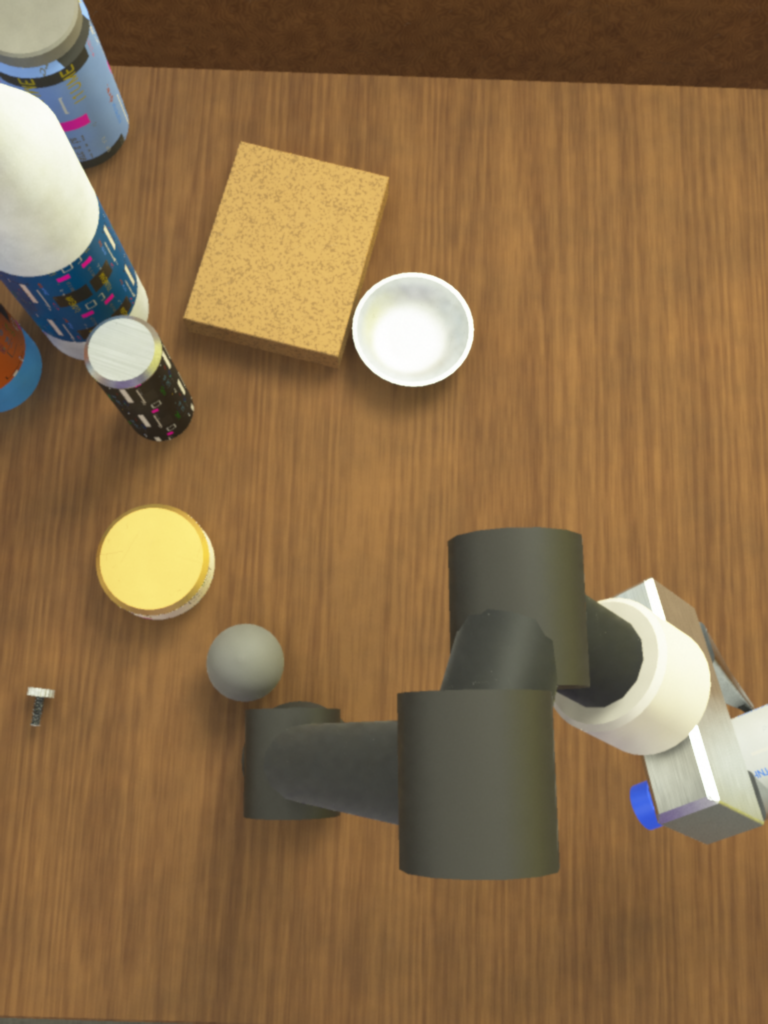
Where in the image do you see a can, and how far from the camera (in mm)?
(155,561), 747 mm

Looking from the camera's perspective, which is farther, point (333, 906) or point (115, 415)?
point (115, 415)

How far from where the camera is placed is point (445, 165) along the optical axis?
33.84 inches

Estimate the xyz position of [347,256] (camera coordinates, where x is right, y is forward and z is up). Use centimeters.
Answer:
(-3.0, 81.0, 20.7)

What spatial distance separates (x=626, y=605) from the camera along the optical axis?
1.668 ft

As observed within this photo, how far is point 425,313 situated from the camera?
2.708ft

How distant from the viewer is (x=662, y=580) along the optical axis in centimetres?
78.4

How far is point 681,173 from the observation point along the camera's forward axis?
86.1 centimetres

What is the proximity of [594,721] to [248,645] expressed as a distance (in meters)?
0.300

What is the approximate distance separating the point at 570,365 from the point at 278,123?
32.9 centimetres

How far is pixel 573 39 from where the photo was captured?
1226 mm

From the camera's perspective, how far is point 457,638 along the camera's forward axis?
442mm

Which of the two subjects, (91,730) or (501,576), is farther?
(91,730)

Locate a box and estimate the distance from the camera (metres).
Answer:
(287,255), 0.810 metres

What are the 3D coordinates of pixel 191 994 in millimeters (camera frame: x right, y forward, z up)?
(-138, 715, -345)

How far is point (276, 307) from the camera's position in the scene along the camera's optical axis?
0.800 metres

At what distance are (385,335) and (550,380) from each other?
0.140 meters

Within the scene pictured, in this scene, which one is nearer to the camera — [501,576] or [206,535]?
[501,576]

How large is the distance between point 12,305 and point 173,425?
0.185 meters
